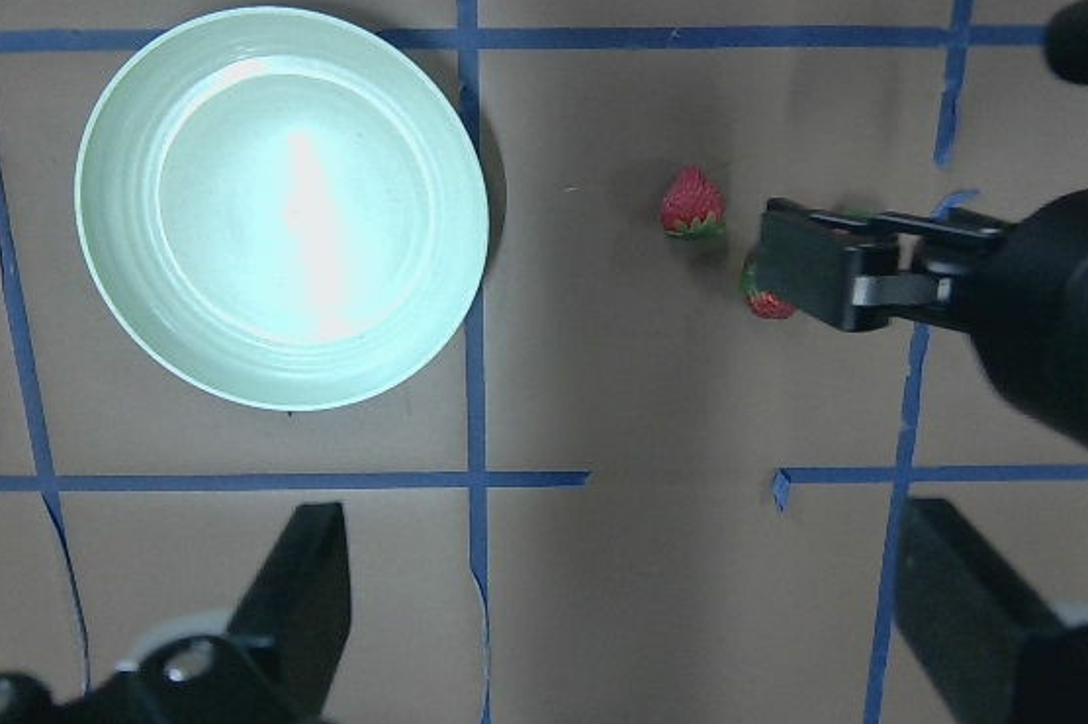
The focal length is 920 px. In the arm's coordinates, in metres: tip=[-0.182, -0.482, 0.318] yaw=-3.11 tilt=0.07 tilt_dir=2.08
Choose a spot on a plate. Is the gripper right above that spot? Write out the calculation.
Plate: pixel (284, 229)
Spot straight below the gripper: (569, 209)
Gap right in the picture ≈ -0.144 m
Gap up in the picture ≈ -0.006 m
Picture right, in the arm's axes = (cos(yaw), sin(yaw)) = (cos(-3.11), sin(-3.11)) = (-1.000, -0.032)
Picture up, in the arm's axes = (-sin(yaw), cos(yaw)) = (0.032, -1.000)
Move = gap right × picture right + gap up × picture up = -0.144 × (-1.000, -0.032) + (-0.006) × (0.032, -1.000) = (0.144, 0.011) m
Goal = tip + move = (-0.182, -0.482) + (0.144, 0.011) = (-0.038, -0.471) m
Distance to move = √(0.144² + 0.011²) = 0.144 m
Lined up (within 0.02 m)? 0.144 ≥ 0.02, so no
